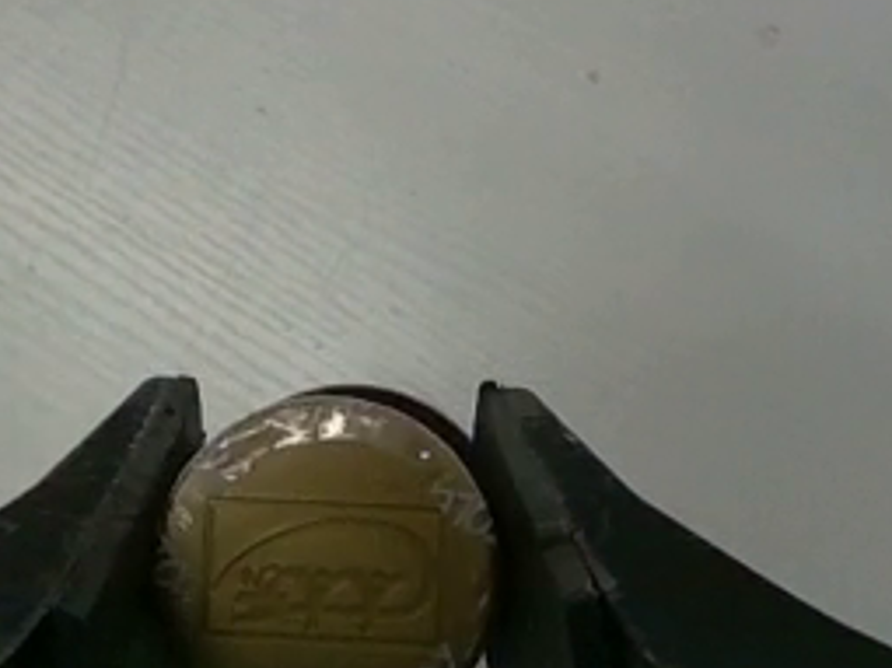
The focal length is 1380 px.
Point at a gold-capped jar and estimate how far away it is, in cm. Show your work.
Pixel: (327, 592)
Edges: (174, 623), (489, 518)
Apparent size = sqrt((489 - 174)**2 + (623 - 518)**2) = 332 px
Actual size ~ 2.7 cm
Distance = focal length * actual size / apparent size = 1380 * 2.7 / 332 = 11.2 cm
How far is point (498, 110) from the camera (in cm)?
29.2
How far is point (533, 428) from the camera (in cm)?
12.6
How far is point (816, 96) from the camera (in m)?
0.291
